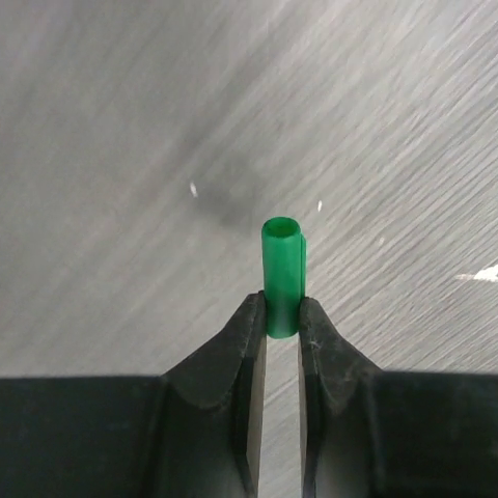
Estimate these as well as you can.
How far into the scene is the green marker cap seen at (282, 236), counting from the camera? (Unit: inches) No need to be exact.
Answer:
5
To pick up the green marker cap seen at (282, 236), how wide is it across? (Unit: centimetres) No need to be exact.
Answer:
1
